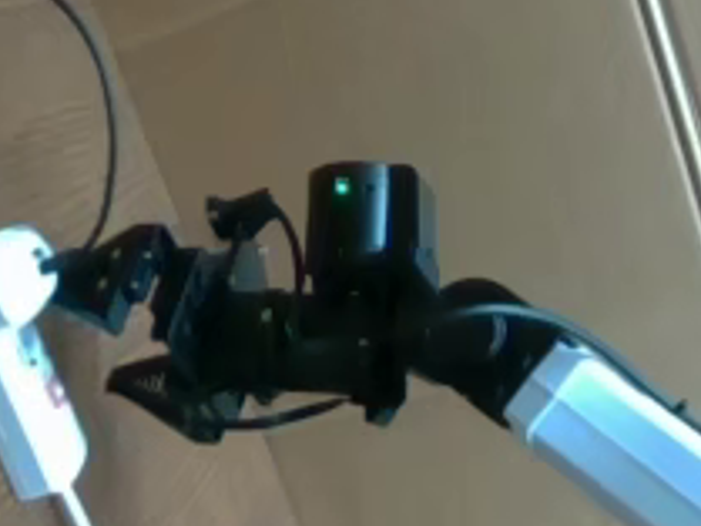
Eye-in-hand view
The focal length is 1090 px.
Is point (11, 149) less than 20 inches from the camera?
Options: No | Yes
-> No
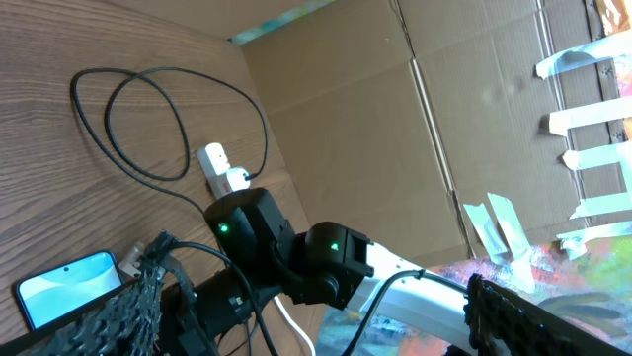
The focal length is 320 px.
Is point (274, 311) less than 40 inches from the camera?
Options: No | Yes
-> Yes
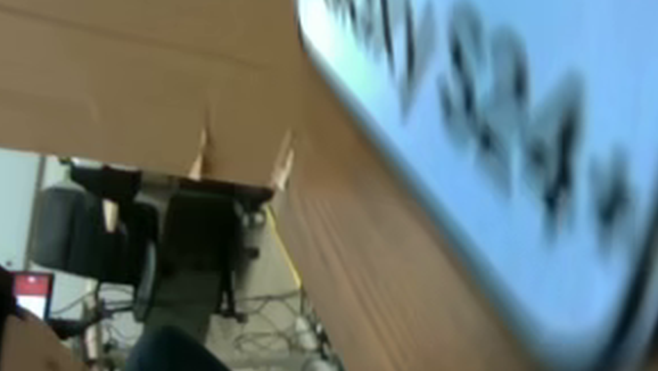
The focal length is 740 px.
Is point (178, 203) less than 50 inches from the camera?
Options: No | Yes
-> No
